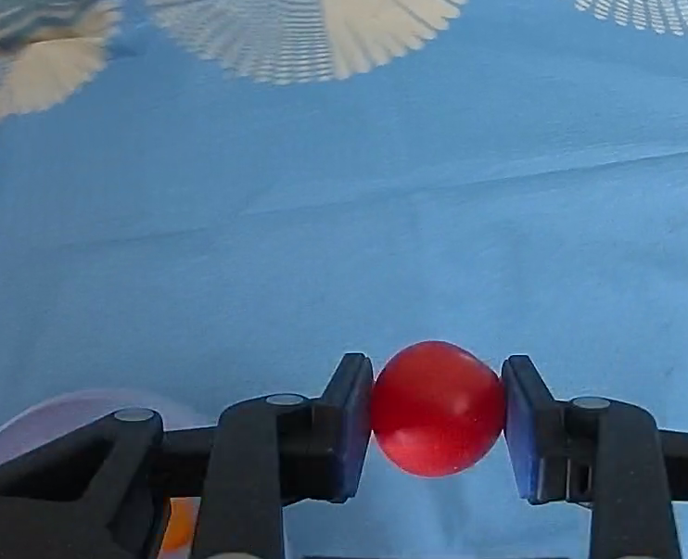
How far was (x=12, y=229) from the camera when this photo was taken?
1.419 feet

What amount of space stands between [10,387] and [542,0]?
1.490 ft

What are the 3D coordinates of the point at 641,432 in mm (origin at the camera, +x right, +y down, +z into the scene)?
(42, 23, 91)

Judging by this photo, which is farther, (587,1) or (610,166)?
(587,1)

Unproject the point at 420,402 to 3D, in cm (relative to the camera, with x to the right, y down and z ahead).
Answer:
(1.5, 2.4, 13.4)

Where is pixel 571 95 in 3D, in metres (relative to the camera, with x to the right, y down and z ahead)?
(0.151, -0.123, 0.431)

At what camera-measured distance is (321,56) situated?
47.8cm

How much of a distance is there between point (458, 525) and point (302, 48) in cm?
34.3

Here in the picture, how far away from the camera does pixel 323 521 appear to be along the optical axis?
32.1cm

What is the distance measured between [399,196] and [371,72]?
0.109m

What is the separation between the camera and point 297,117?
0.453 m

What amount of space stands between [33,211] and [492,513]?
346 mm

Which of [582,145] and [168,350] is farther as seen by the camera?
[582,145]

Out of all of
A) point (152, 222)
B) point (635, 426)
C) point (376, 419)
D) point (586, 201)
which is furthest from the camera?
point (152, 222)

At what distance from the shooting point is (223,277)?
0.399 m

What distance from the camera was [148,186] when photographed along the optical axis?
44.1 cm

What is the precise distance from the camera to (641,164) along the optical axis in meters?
0.396

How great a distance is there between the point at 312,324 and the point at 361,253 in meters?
0.051

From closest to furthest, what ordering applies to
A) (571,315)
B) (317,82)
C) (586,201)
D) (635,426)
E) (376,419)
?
(635,426) → (376,419) → (571,315) → (586,201) → (317,82)

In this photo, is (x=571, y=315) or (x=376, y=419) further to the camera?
(x=571, y=315)

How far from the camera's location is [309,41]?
19.05 inches

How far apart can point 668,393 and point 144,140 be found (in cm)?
36.9

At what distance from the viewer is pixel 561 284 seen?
14.42 inches
